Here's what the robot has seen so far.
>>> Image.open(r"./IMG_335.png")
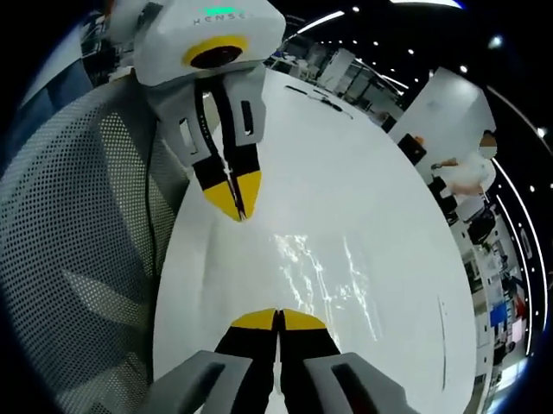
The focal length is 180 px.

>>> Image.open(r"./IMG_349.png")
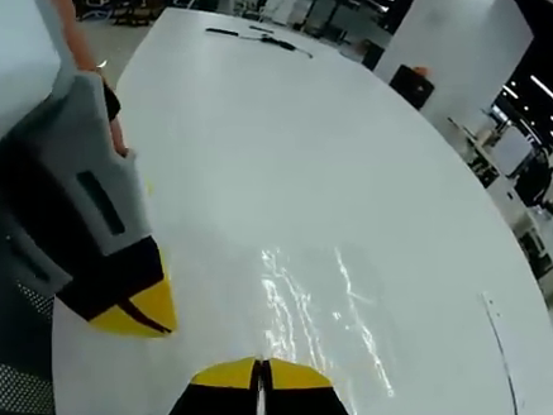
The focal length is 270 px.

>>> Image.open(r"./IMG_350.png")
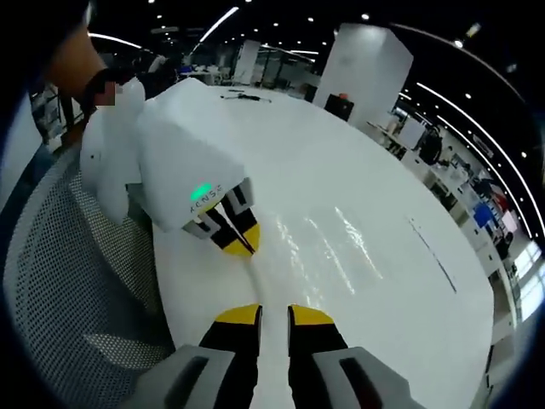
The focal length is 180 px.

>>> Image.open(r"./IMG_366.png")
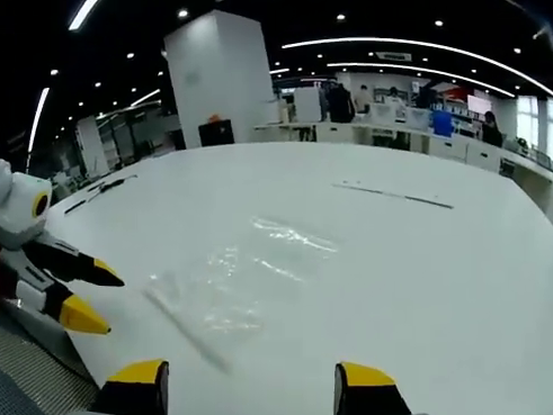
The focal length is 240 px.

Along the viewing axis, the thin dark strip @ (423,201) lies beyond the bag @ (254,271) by 17.3 cm.
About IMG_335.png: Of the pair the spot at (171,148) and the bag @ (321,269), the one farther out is the bag @ (321,269).
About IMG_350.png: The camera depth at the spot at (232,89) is 109.0 cm.
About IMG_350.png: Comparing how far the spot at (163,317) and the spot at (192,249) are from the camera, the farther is the spot at (192,249).
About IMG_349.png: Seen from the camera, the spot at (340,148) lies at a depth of 47.1 cm.
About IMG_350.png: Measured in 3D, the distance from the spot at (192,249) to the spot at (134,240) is 8.4 cm.
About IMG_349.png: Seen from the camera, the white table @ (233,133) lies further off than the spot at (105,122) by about 30.9 cm.
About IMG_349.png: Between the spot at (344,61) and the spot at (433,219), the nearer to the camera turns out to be the spot at (433,219).
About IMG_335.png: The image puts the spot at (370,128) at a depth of 105.8 cm.
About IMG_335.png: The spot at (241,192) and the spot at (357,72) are 538.1 cm apart.
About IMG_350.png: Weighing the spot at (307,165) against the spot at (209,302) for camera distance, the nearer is the spot at (209,302).
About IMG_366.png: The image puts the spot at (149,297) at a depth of 25.7 cm.
